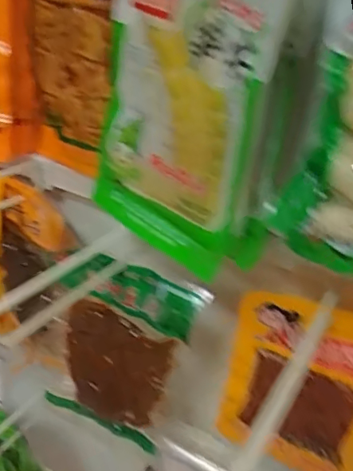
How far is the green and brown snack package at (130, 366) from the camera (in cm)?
55.0
